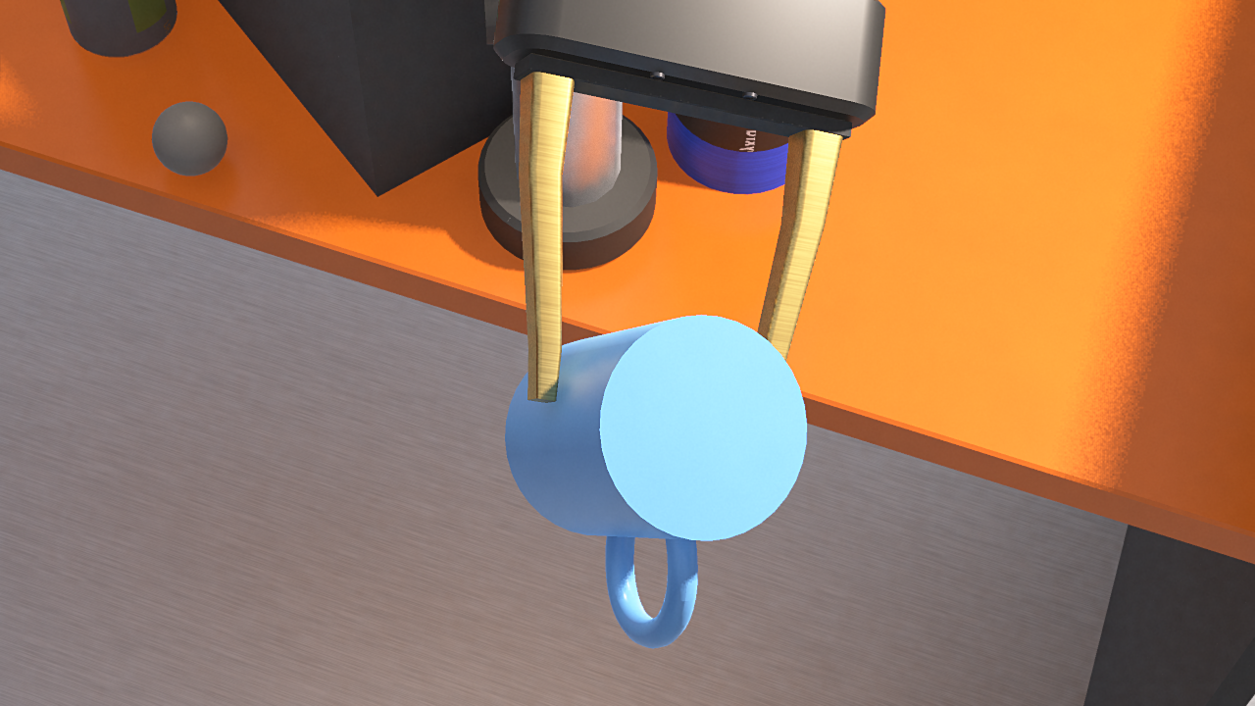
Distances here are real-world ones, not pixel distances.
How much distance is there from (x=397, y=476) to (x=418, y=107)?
868mm

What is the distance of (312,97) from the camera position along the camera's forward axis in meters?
1.142

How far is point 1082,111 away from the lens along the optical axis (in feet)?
3.866

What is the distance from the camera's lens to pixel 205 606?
6.026 feet

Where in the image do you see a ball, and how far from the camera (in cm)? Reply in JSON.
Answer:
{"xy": [189, 138], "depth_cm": 110.5}

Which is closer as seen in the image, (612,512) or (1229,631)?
(612,512)

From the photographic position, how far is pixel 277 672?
1803 mm

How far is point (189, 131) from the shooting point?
3.625 ft

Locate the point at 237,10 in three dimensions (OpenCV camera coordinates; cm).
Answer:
(-23.6, -20.8, 118.4)

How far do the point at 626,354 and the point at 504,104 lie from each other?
1.861ft

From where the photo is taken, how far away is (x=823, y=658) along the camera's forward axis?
1.822 meters

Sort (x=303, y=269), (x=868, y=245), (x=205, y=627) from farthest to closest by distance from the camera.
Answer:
1. (x=303, y=269)
2. (x=205, y=627)
3. (x=868, y=245)

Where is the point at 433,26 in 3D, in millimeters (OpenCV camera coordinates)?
(-104, -176, 1050)

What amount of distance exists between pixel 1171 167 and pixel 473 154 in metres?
0.414

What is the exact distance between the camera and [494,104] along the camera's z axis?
1.138 metres

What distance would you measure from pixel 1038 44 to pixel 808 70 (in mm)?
584

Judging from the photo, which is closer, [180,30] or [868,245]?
[868,245]

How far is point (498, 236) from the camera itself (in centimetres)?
110.7
